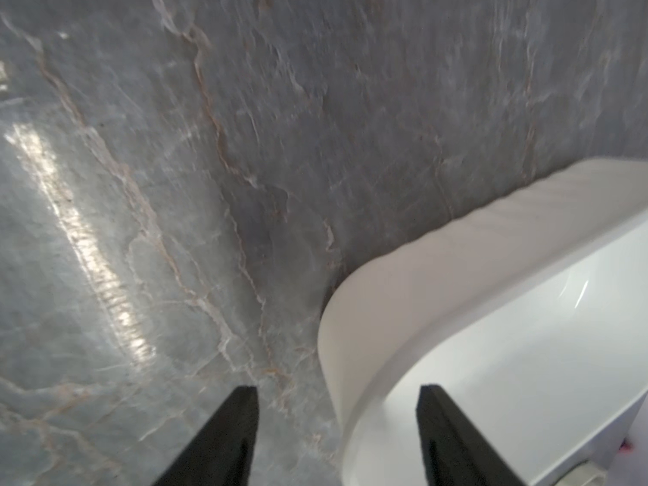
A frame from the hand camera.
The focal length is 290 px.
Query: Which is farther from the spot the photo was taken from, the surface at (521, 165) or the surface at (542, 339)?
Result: the surface at (542, 339)
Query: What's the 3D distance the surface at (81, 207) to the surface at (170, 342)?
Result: ~6.2cm
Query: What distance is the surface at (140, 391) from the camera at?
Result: ~13.5cm
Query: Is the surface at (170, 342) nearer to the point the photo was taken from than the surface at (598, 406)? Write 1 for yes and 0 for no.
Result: 1
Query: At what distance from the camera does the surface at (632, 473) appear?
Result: ~54.4cm
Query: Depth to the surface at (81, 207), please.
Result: ~10.2cm
